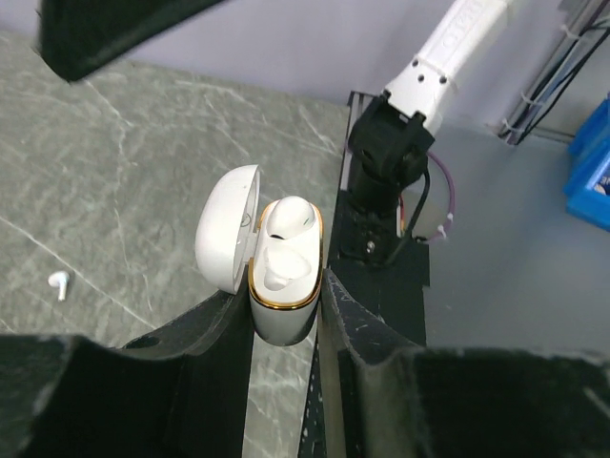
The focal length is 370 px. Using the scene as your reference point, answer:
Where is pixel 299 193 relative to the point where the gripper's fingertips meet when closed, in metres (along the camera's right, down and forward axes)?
(0.000, -0.070, 0.366)

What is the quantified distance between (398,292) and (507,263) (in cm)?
16.7

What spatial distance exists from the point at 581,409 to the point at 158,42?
80.6cm

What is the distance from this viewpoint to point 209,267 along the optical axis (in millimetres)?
106

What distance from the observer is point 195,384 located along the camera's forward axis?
61 mm

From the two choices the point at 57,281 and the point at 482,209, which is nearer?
the point at 57,281

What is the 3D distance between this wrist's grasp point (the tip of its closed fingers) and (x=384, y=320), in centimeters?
28.2

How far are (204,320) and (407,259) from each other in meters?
0.403

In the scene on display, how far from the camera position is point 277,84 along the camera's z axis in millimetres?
715

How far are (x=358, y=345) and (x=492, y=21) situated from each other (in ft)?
1.283

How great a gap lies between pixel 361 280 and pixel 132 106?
17.67 inches

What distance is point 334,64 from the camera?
2.203ft

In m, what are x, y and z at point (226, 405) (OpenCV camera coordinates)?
(-0.018, 0.041, 0.087)

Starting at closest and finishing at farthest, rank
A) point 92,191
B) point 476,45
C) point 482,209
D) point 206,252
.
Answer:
point 206,252
point 476,45
point 92,191
point 482,209

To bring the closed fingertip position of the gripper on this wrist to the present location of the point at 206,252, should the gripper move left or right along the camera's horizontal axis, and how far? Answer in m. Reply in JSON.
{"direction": "left", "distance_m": 0.022}

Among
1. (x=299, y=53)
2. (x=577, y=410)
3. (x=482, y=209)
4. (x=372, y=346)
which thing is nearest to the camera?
(x=577, y=410)

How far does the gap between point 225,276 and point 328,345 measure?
0.112 ft

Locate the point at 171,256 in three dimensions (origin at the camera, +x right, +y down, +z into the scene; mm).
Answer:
(-150, 28, 420)

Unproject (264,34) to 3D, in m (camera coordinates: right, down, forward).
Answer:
(-0.069, -0.344, 0.650)

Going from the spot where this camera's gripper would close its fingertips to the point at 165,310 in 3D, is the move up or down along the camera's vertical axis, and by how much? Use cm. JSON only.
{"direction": "down", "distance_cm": 6.3}

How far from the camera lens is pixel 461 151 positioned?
0.631 meters

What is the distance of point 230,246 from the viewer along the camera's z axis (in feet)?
0.343

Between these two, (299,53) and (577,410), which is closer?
(577,410)

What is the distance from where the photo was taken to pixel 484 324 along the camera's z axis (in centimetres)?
42.0

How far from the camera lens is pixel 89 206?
0.448m

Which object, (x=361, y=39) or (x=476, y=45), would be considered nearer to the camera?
(x=476, y=45)

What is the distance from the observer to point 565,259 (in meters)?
0.502
